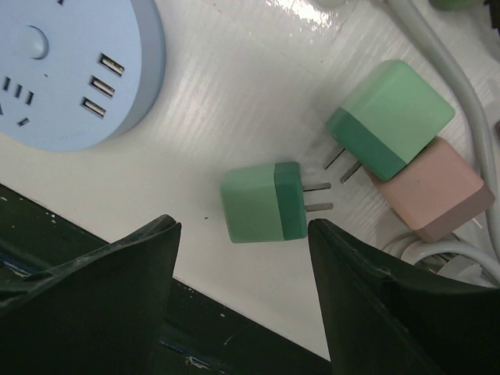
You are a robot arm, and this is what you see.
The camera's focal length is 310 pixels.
Q: Relative to the green plug at pixel (393, 113), is a leftward gripper move in the camera view a move away from or toward it?
A: away from
Q: Copying the photo's arrangement of the green plug at pixel (393, 113) and the teal plug at pixel (262, 195) onto a shelf, which side would the green plug at pixel (393, 113) occupy, left or right?
A: right
Q: If the robot collected items in top-down order as shown in the photo, which of the teal plug at pixel (262, 195) or the green plug at pixel (393, 113) would be collected later?
A: the teal plug
